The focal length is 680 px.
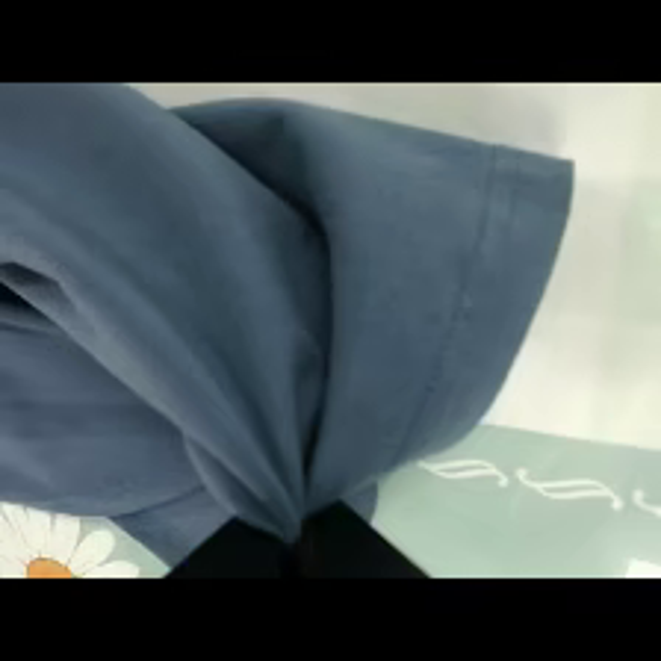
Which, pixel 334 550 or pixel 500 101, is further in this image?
pixel 500 101

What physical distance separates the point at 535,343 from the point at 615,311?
26mm

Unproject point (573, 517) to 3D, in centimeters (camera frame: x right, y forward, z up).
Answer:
(10.3, 24.2, -5.4)

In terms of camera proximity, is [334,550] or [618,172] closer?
[334,550]

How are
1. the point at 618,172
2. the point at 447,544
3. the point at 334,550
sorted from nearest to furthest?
the point at 334,550
the point at 618,172
the point at 447,544

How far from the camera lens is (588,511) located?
0.24 metres

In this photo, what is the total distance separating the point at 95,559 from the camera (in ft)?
1.14

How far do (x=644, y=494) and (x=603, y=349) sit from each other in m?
0.05

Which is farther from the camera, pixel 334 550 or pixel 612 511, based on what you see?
pixel 612 511

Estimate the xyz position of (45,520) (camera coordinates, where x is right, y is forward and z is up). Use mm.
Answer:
(-124, 349, -79)

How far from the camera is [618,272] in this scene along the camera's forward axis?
0.674 feet

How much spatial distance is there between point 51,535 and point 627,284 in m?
0.29

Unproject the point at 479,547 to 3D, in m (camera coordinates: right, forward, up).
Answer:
(0.075, 0.262, -0.070)

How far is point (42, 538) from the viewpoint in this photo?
357mm

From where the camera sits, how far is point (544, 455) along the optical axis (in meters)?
0.24

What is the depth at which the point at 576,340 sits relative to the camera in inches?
8.59

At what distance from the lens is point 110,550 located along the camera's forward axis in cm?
34.1

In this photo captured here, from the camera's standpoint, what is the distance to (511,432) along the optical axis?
23.9cm

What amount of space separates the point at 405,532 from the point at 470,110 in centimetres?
16.0

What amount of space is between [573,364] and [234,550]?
0.450 feet

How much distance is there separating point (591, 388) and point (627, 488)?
3.9cm

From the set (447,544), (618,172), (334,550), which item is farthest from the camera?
(447,544)

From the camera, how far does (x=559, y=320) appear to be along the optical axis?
218 mm
